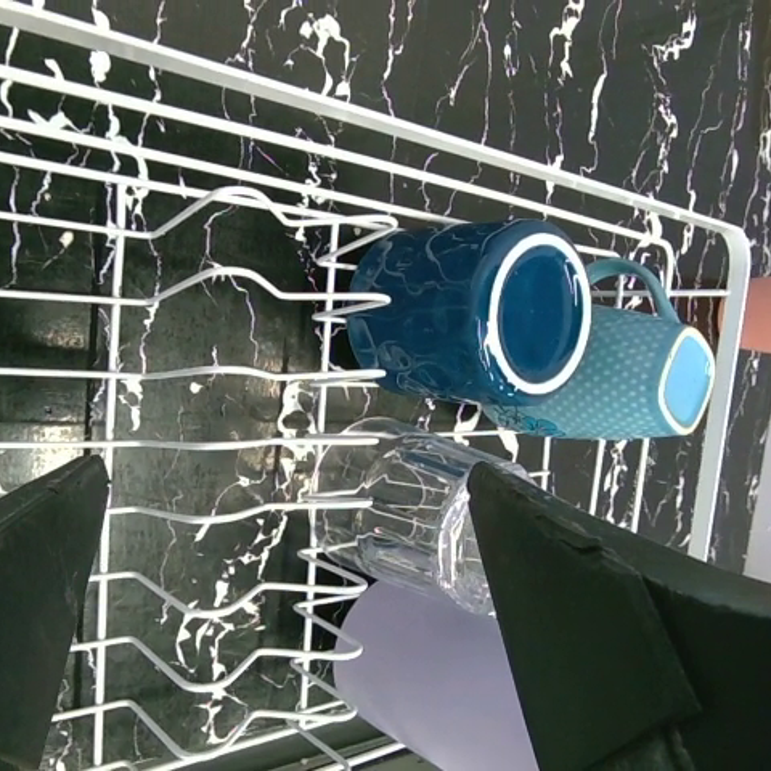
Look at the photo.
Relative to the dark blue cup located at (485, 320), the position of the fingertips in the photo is lower.
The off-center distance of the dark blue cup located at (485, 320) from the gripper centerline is 7.8cm right.
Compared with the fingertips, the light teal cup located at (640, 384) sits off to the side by 16.8cm right.
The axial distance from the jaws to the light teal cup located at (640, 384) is 11.8cm.
